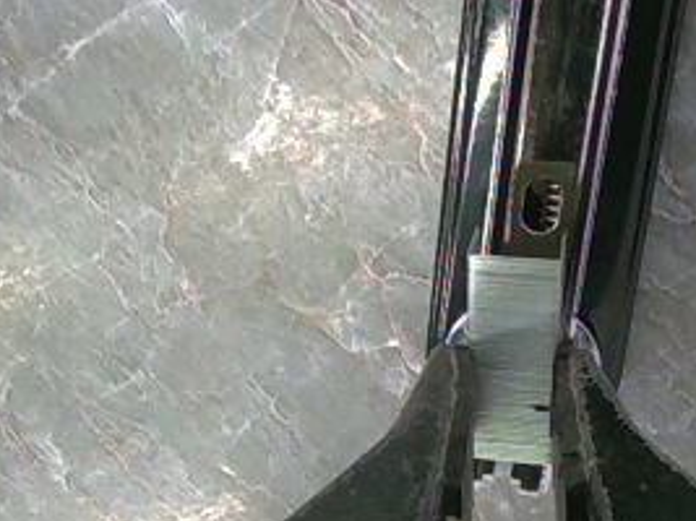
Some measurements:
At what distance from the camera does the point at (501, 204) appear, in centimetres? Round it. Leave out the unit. 15
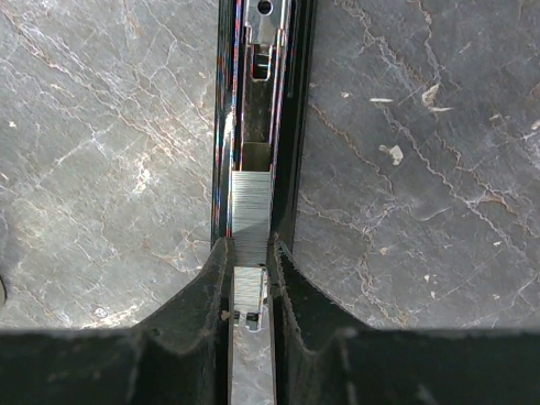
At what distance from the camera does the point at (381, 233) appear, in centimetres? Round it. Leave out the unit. 19
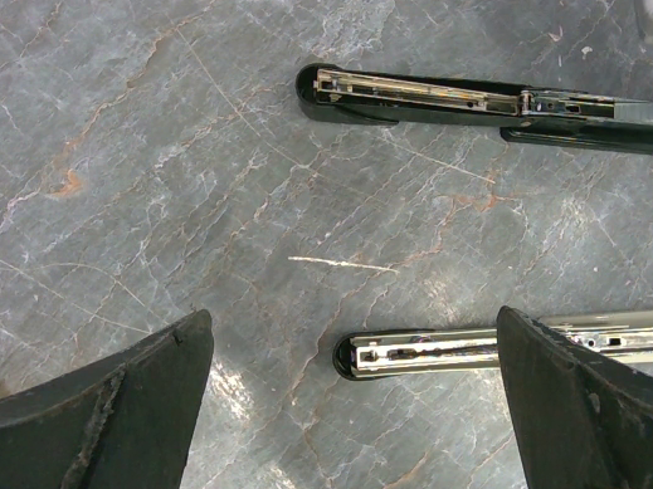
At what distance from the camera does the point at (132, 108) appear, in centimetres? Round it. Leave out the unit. 30
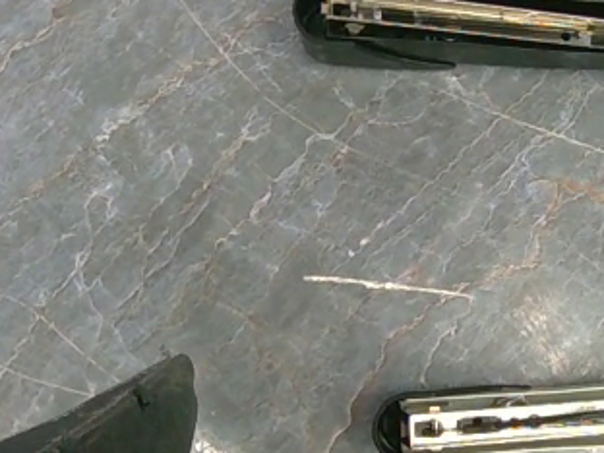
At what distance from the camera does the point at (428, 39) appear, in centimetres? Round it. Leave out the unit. 29
